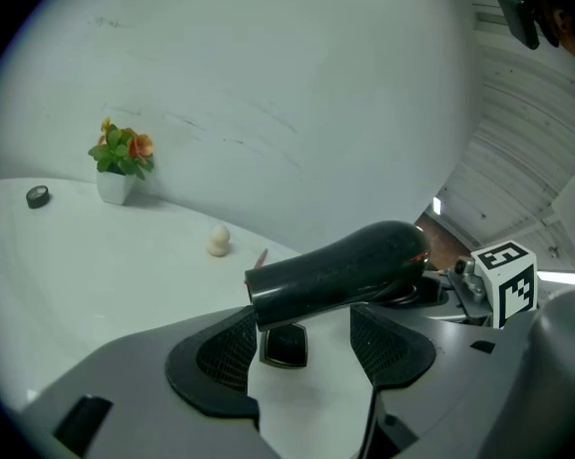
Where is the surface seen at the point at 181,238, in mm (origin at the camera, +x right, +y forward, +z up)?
(-197, 253, -16)

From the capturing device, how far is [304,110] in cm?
29.8

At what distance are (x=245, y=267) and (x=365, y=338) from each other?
0.827 feet

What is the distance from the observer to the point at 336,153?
0.40m

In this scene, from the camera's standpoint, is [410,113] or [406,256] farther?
[410,113]

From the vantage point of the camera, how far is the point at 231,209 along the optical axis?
38.4cm

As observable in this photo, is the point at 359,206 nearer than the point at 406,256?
No

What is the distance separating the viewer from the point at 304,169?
0.40 m

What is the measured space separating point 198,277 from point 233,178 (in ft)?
0.76

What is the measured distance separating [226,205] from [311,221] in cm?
29.8

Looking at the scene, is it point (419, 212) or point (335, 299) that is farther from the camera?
point (419, 212)

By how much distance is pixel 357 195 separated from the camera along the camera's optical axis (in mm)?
557

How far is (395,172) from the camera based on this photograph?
56.8 centimetres

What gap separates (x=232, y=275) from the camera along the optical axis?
253mm

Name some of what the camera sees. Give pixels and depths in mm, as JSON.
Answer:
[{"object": "nozzle", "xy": [342, 272], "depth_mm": 96}]

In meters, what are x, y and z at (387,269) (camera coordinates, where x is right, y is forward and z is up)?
(0.074, 0.096, -0.030)

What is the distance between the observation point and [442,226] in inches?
127.22

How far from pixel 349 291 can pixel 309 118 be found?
1.248 ft
